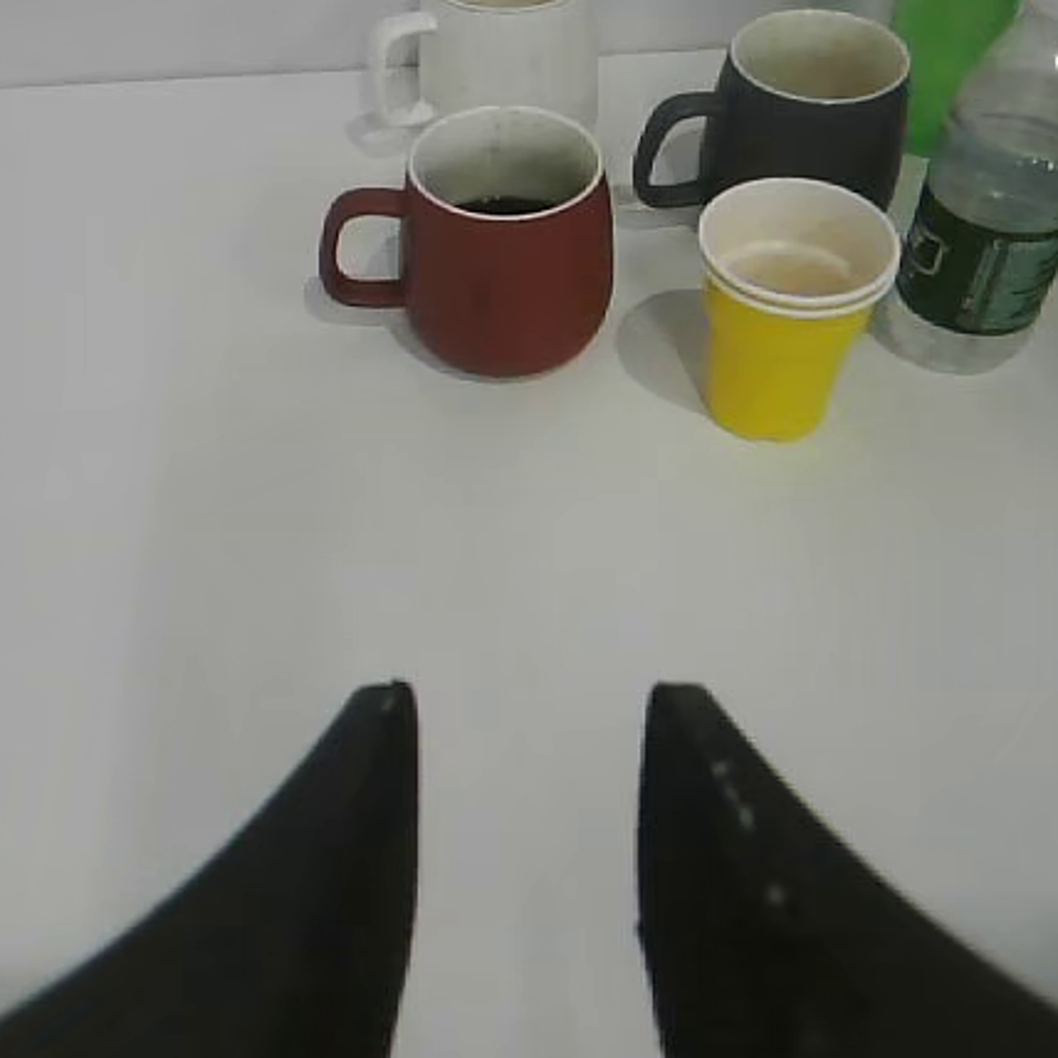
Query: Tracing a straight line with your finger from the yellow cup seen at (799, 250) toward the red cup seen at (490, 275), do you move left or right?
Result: left
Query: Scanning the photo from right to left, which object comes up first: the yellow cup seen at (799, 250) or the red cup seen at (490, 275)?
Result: the yellow cup
